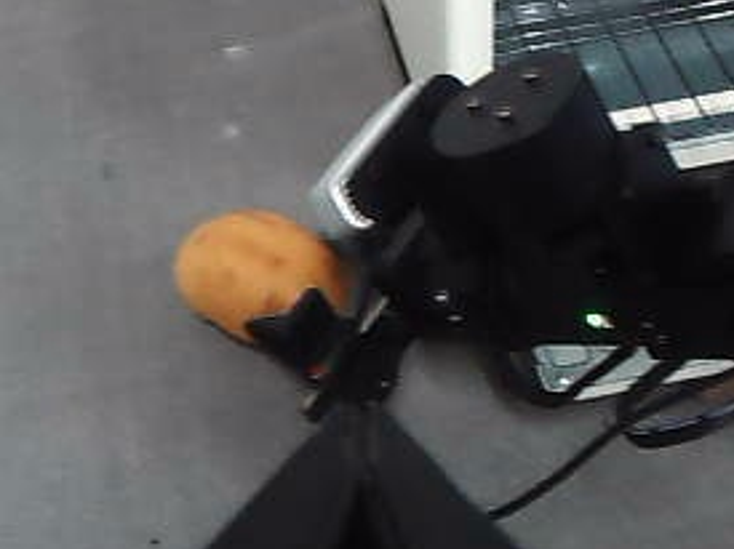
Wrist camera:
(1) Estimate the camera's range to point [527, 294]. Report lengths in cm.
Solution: Roughly 45.6 centimetres from the viewpoint.
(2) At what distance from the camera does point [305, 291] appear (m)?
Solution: The camera is 0.568 metres from point [305, 291].
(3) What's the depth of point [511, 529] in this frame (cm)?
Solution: It's roughly 55.0 centimetres from the lens.
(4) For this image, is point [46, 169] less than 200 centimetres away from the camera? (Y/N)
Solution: Y
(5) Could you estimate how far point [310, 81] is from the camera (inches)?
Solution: Point [310, 81] sits about 29.5 inches away.
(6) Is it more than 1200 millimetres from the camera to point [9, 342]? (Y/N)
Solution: N
